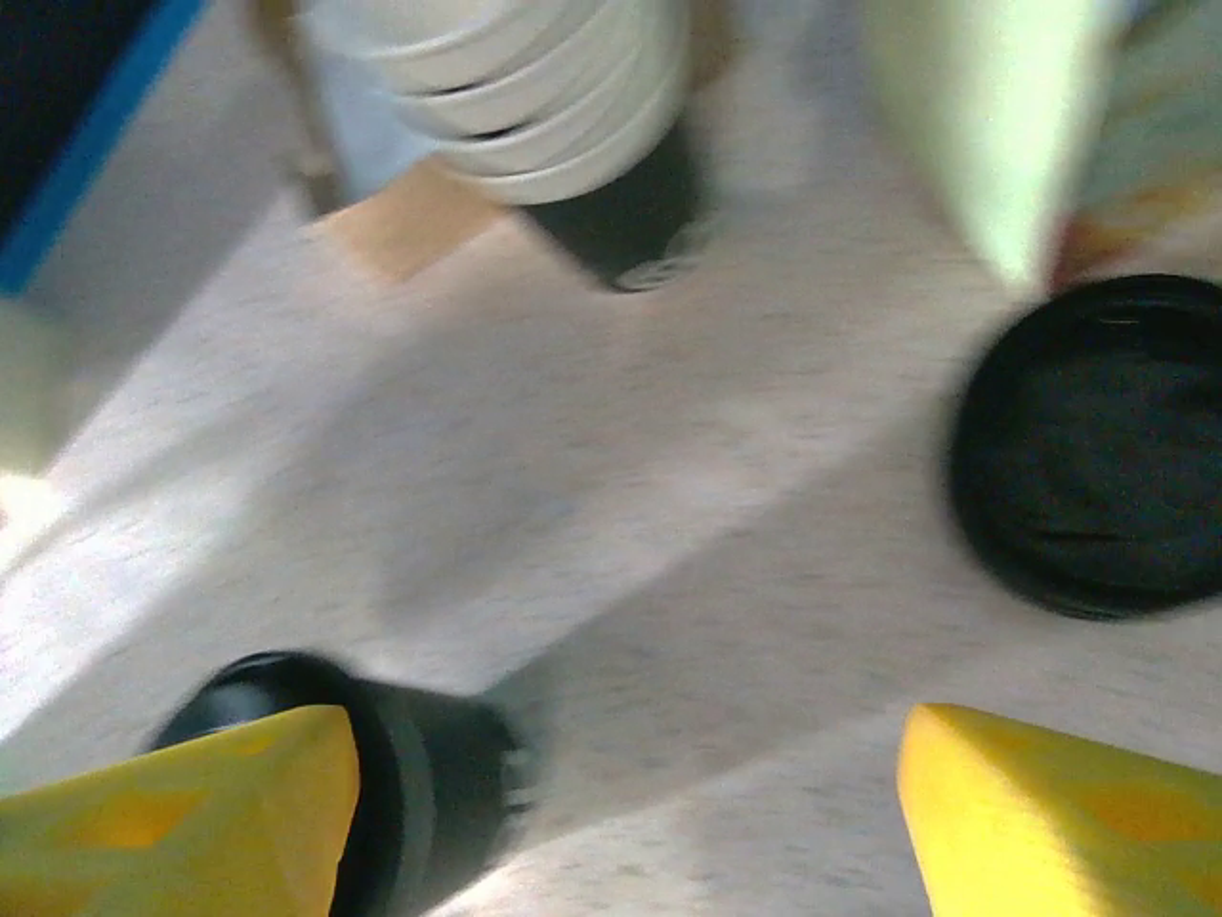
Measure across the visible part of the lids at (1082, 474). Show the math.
Actual span ≈ 9.2 cm
Opposite edges: (1082, 285), (1082, 618)
Span in pixels = 618 - 285 = 333 px
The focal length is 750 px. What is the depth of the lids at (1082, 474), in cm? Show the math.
Distance from the camera = focal length * actual span / span in pixels = 750 * 9.2 / 333 = 20.7 cm
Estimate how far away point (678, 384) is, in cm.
30.8
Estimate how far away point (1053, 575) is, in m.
0.212
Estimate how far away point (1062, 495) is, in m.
0.222
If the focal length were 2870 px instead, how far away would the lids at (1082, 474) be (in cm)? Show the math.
Distance from the camera = focal length * actual span / span in pixels = 2870 * 9.2 / 333 = 79.3 cm
